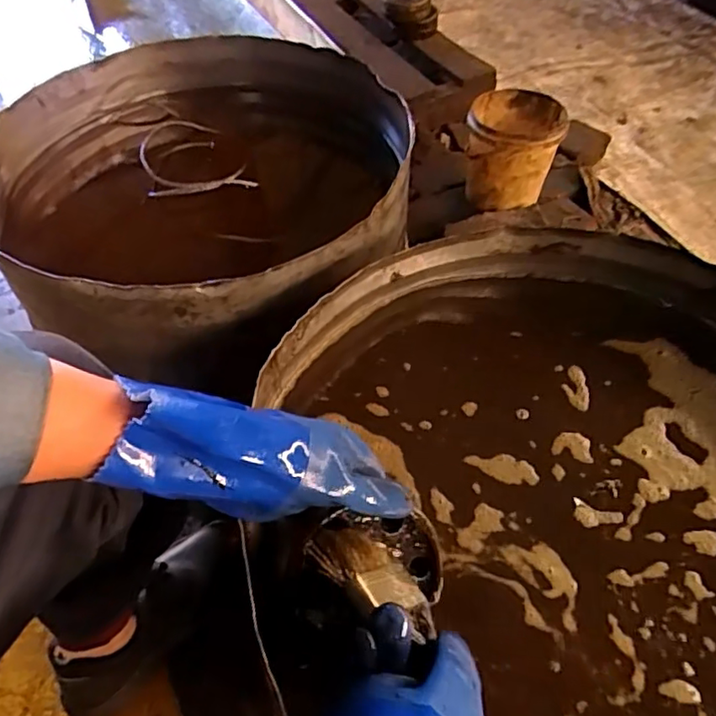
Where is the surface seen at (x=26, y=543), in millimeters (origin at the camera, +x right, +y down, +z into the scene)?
(-214, 119, 370)

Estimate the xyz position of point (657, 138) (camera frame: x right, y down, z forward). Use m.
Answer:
(0.573, -0.422, 1.151)

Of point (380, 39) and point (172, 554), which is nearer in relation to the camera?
point (172, 554)

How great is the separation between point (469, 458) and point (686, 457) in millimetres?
181

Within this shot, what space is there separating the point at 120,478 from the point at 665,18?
4.913 ft

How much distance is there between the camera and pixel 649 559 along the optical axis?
0.46m

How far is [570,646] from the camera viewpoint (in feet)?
1.40

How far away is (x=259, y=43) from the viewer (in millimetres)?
865

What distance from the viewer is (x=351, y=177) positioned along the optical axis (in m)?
1.01

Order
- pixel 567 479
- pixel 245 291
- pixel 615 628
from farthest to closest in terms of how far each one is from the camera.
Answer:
1. pixel 245 291
2. pixel 567 479
3. pixel 615 628

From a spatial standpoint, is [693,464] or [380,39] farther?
[380,39]

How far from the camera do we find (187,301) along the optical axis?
1.868ft

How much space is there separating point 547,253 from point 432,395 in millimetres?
197

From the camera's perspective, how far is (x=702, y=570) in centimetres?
45.4

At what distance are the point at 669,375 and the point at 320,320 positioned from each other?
0.33m

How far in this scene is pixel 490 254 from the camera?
612 mm

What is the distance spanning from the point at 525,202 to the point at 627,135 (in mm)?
345

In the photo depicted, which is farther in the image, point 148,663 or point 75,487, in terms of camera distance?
point 148,663

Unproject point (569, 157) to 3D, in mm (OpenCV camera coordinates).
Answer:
(379, -361, 1074)

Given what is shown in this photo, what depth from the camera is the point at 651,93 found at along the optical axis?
1.23m

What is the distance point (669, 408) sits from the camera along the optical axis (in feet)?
1.75

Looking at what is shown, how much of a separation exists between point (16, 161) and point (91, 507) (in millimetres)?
649

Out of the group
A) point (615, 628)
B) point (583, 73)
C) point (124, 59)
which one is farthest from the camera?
point (583, 73)
